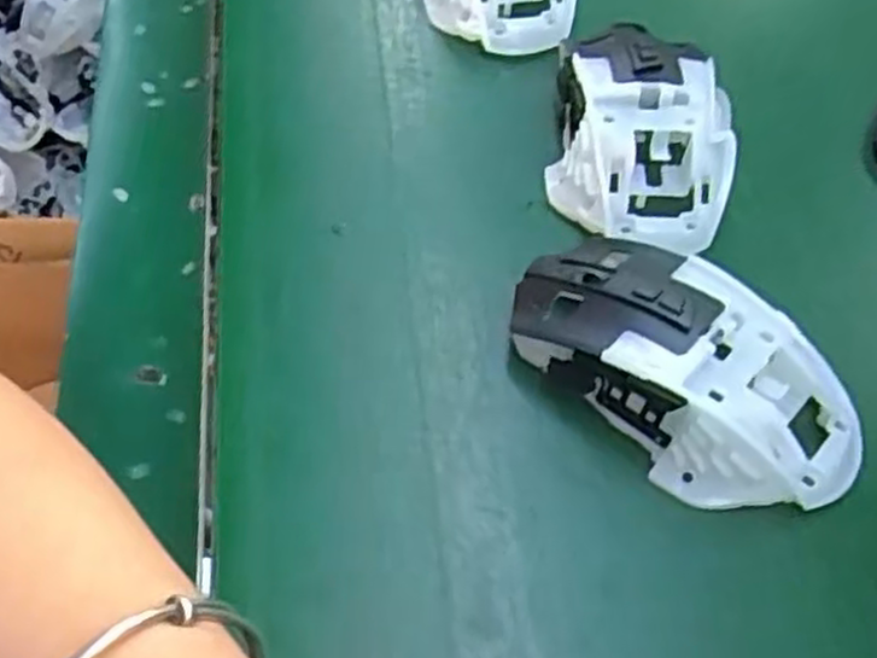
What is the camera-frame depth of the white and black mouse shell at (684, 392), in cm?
29.6
